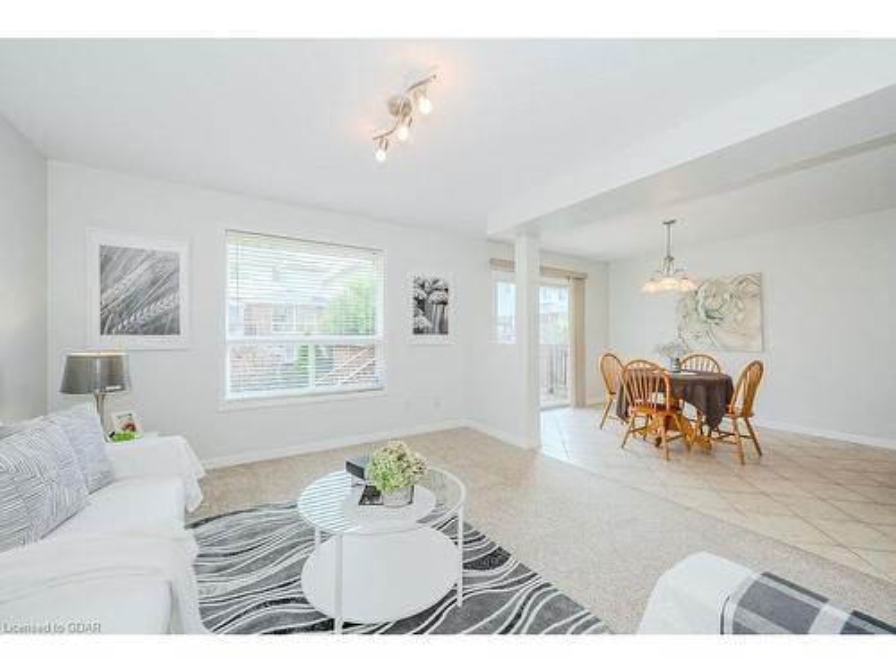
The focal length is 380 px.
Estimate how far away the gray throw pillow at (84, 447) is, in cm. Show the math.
Edge pixels: (68, 408), (110, 483)
Real span ≈ 37.3 cm
Apparent span = √((110 - 68)² + (483 - 408)²) = 86 px
Depth = focal length × real span / apparent span = 380 × 37.3 / 86 = 164.8 cm
